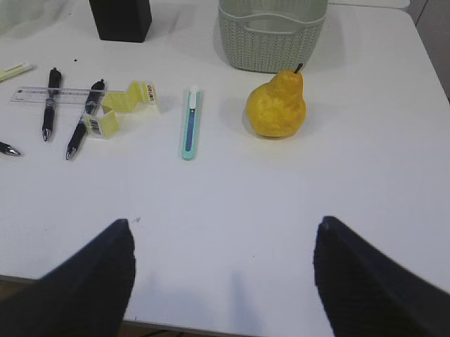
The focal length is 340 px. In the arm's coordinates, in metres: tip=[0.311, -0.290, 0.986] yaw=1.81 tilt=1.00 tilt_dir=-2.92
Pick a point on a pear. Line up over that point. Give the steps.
Pear: pixel (275, 107)
Spot straight below the gripper: (214, 320)
Error right in the picture ≈ 0.071 m
Error up in the picture ≈ 0.221 m
Picture right, in the arm's axes = (cos(yaw), sin(yaw)) = (cos(1.81), sin(1.81)) = (-0.237, 0.972)
Picture up, in the arm's axes = (-sin(yaw), cos(yaw)) = (-0.972, -0.237)
Move = error right × picture right + error up × picture up = 0.071 × (-0.237, 0.972) + 0.221 × (-0.972, -0.237) = (-0.232, 0.017) m
Target = tip + move = (0.311, -0.290) + (-0.232, 0.017) = (0.079, -0.273) m
Length of the move = √((-0.232)² + 0.017²) = 0.233 m
Lined up before moving (within 0.02 m)? 0.233 ≥ 0.02, so no
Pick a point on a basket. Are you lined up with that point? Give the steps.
Basket: pixel (271, 36)
Spot straight below the gripper: (214, 320)
Error right in the picture ≈ 0.076 m
Error up in the picture ≈ 0.341 m
Picture right, in the arm's axes = (cos(yaw), sin(yaw)) = (cos(1.81), sin(1.81)) = (-0.237, 0.972)
Picture up, in the arm's axes = (-sin(yaw), cos(yaw)) = (-0.972, -0.237)
Move = error right × picture right + error up × picture up = 0.076 × (-0.237, 0.972) + 0.341 × (-0.972, -0.237) = (-0.349, -0.007) m
Target = tip + move = (0.311, -0.290) + (-0.349, -0.007) = (-0.038, -0.297) m
Length of the move = √((-0.349)² + (-0.007)²) = 0.349 m
Lined up (within 0.02 m)? 0.349 ≥ 0.02, so no
